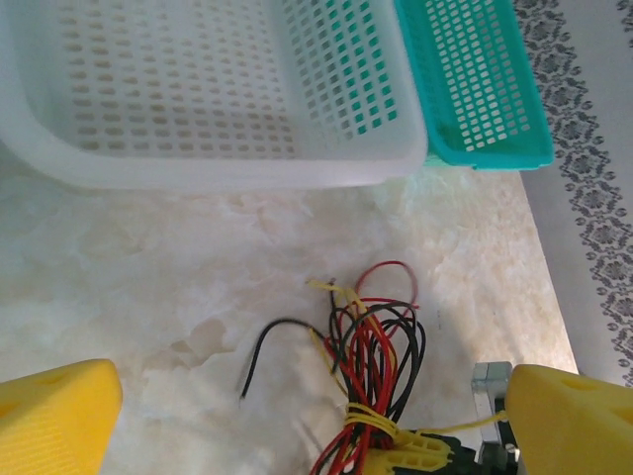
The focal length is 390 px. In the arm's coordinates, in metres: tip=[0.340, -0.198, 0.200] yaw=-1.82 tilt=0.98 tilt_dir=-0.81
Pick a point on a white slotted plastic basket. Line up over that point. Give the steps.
White slotted plastic basket: at (172, 94)
Where the gripper would land: (120, 374)
Gap right in the picture ≈ 0.003 m
Gap up in the picture ≈ 0.195 m
Picture right, in the arm's axes = (cos(yaw), sin(yaw)) = (cos(-1.82), sin(-1.82)) = (-0.247, -0.969)
Picture up, in the arm's axes = (-sin(yaw), cos(yaw)) = (0.969, -0.247)
Move = gap right × picture right + gap up × picture up = 0.003 × (-0.247, -0.969) + 0.195 × (0.969, -0.247) = (0.188, -0.051) m
Target = tip + move = (0.340, -0.198) + (0.188, -0.051) = (0.528, -0.249) m
Length of the move = √(0.188² + (-0.051)²) = 0.195 m
Lined up already (within 0.02 m)? 0.195 ≥ 0.02, so no
